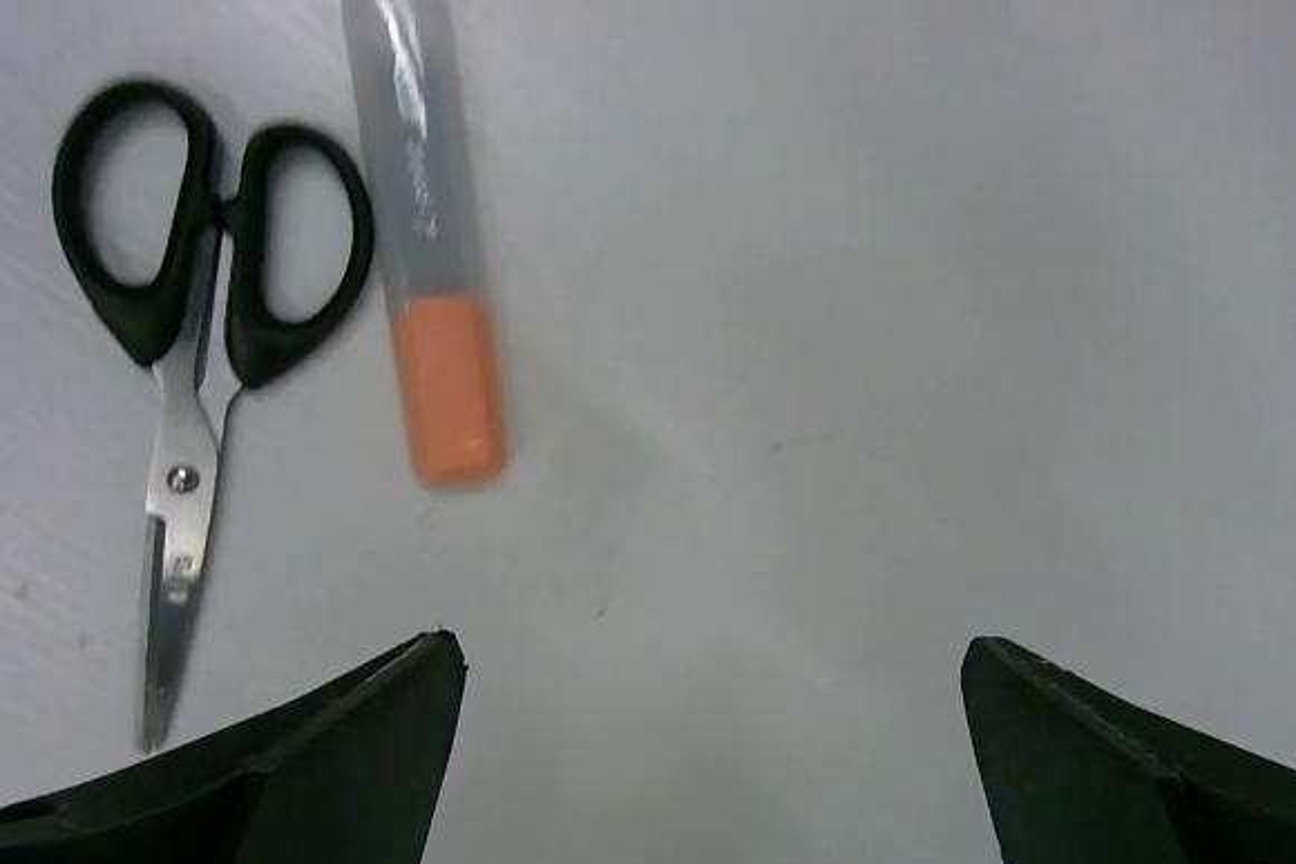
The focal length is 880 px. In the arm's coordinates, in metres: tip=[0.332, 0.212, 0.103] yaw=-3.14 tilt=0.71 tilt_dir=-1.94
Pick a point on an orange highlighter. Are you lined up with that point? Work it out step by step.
Orange highlighter: pixel (405, 65)
Where the gripper would land, going straight down: (602, 538)
Gap right in the image ≈ -0.044 m
Gap up in the image ≈ 0.118 m
Image right, in the arm's axes = (cos(yaw), sin(yaw)) = (cos(-3.14), sin(-3.14)) = (-1.000, -0.002)
Image up, in the arm's axes = (-sin(yaw), cos(yaw)) = (0.002, -1.000)
Move = gap right × image right + gap up × image up = -0.044 × (-1.000, -0.002) + 0.118 × (0.002, -1.000) = (0.044, -0.118) m
New position = tip + move = (0.332, 0.212) + (0.044, -0.118) = (0.376, 0.094) m
Distance to move = √(0.044² + (-0.118)²) = 0.126 m
Lined up (within 0.02 m)? 0.126 ≥ 0.02, so no
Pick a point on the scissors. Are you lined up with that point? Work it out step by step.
Scissors: pixel (157, 318)
Where the gripper would land, going straight down: (602, 538)
Gap right in the image ≈ -0.101 m
Gap up in the image ≈ 0.060 m
Image right, in the arm's axes = (cos(yaw), sin(yaw)) = (cos(-3.14), sin(-3.14)) = (-1.000, -0.002)
Image up, in the arm's axes = (-sin(yaw), cos(yaw)) = (0.002, -1.000)
Move = gap right × image right + gap up × image up = -0.101 × (-1.000, -0.002) + 0.060 × (0.002, -1.000) = (0.101, -0.060) m
New position = tip + move = (0.332, 0.212) + (0.101, -0.060) = (0.433, 0.152) m
Distance to move = √(0.101² + (-0.060)²) = 0.117 m
Lined up (within 0.02 m)? 0.117 ≥ 0.02, so no
